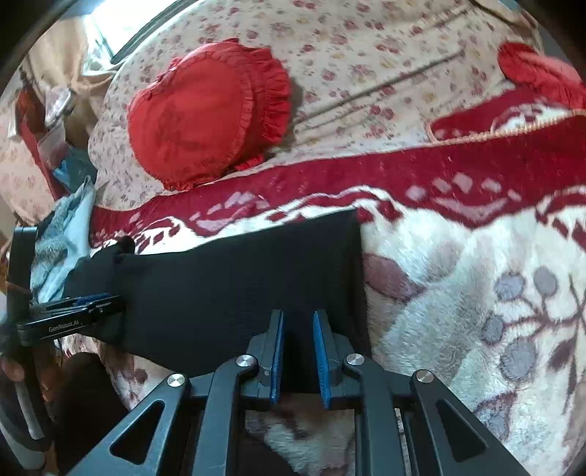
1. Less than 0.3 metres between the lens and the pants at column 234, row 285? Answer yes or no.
yes
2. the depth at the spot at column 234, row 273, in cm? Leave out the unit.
16.0
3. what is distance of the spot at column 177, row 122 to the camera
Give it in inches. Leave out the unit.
13.4
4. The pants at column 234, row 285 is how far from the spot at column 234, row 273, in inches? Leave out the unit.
0.4
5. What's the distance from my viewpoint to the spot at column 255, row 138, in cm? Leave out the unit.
38.1
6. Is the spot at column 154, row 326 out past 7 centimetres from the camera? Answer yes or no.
yes
